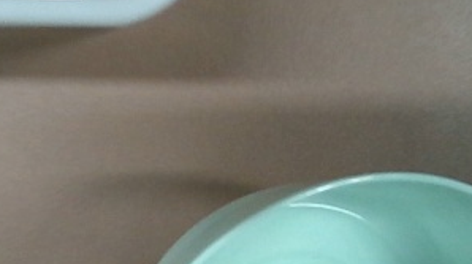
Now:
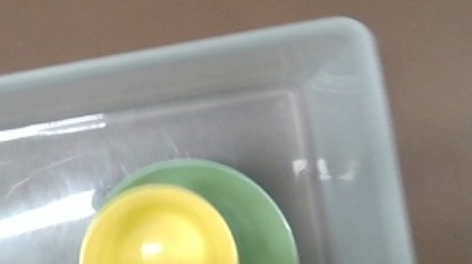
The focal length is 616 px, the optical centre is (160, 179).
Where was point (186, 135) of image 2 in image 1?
out of view
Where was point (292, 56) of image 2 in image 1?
out of view
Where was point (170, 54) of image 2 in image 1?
out of view
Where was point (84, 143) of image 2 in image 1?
out of view
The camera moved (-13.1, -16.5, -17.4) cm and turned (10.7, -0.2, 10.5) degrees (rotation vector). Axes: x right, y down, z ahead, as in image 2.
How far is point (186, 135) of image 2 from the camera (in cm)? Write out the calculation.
In image 1: out of view, so can't triangulate
Estimated depth ≈ 38.8 cm
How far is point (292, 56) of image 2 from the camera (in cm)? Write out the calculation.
In image 1: out of view, so can't triangulate
Estimated depth ≈ 32.5 cm
